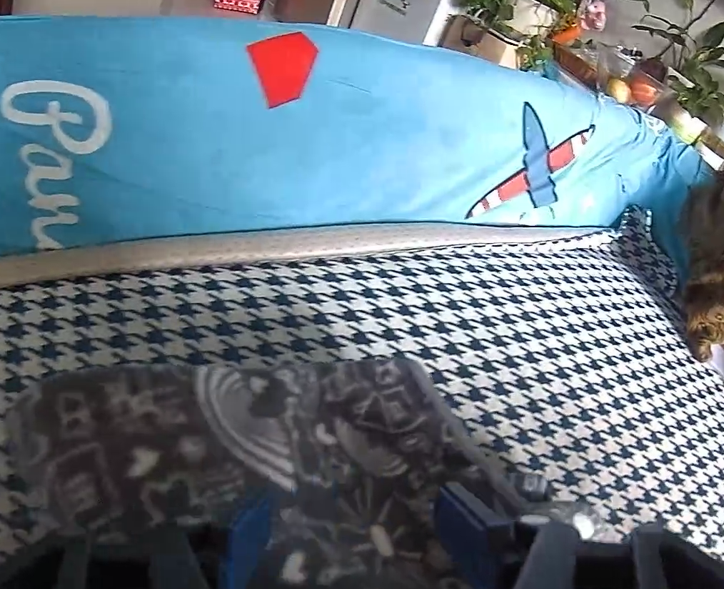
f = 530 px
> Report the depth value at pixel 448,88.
Approx. 46.5 centimetres
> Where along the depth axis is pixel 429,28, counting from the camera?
Approx. 163.6 centimetres
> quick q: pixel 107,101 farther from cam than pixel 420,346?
No
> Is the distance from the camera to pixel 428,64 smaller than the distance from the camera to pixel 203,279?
No
